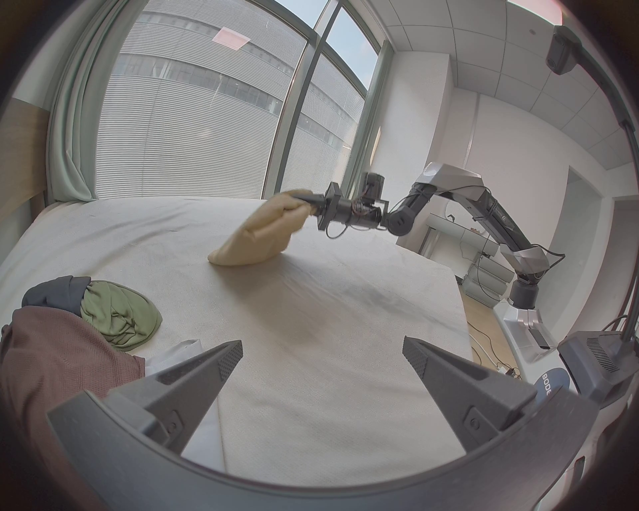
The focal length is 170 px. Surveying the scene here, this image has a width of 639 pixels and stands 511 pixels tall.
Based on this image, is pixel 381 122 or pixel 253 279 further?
pixel 381 122

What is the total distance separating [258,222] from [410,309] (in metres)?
0.43

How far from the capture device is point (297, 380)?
0.20m

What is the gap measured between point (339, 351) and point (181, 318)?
0.26 meters

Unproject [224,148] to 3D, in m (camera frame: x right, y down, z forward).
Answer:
(-0.688, -0.772, 1.025)

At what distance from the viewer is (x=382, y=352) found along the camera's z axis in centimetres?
27.3

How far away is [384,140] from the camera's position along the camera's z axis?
1822mm

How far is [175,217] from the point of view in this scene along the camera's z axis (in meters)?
0.53

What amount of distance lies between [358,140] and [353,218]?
196.6cm

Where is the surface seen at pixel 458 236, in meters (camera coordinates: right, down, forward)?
(1.915, -0.270, 1.967)

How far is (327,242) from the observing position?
0.74 metres

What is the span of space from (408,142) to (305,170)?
1.28 meters

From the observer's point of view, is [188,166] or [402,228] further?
[188,166]

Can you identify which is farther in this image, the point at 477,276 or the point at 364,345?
the point at 477,276

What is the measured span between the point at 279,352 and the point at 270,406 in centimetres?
8.0

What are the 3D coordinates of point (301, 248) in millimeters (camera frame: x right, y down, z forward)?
(-62, -26, 603)

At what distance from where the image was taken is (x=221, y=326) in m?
0.23

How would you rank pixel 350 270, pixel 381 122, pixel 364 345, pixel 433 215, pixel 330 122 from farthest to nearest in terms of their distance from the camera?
1. pixel 433 215
2. pixel 381 122
3. pixel 330 122
4. pixel 350 270
5. pixel 364 345

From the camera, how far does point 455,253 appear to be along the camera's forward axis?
215.3 cm

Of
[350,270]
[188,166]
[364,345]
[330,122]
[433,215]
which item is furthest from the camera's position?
[433,215]

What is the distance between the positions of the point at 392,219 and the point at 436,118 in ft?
7.10

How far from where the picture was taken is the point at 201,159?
93.8 centimetres

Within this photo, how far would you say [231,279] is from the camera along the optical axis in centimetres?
33.6
